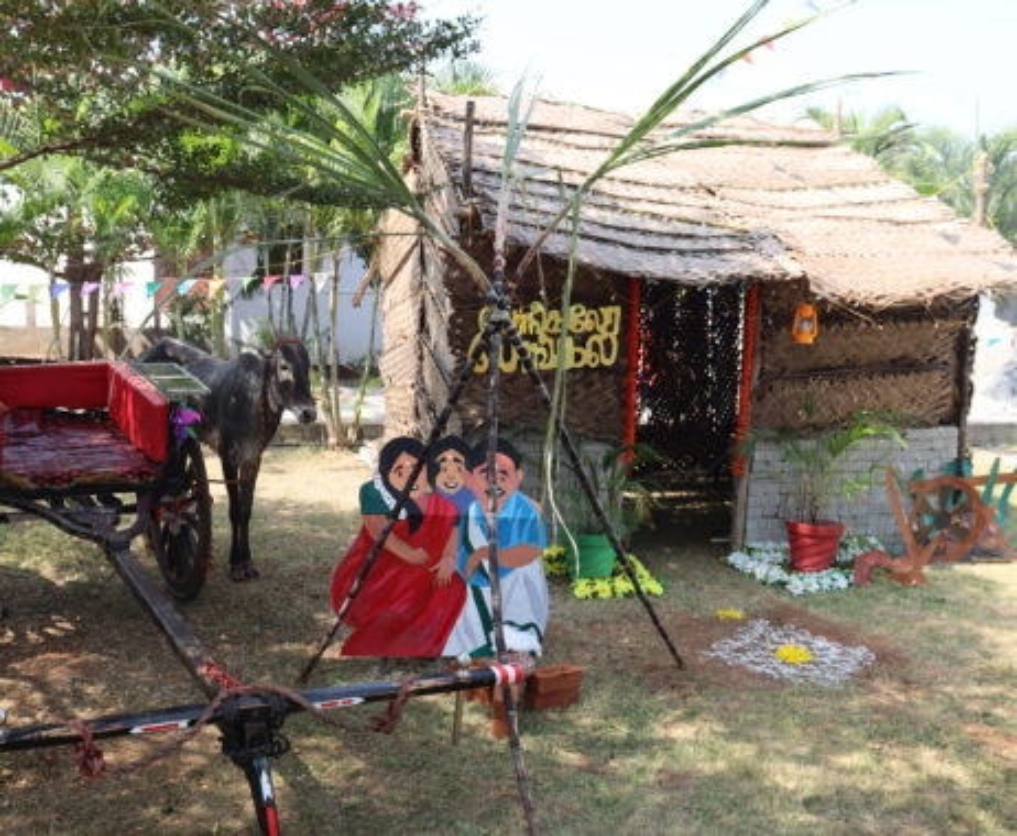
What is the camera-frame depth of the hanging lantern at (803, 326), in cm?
702.7
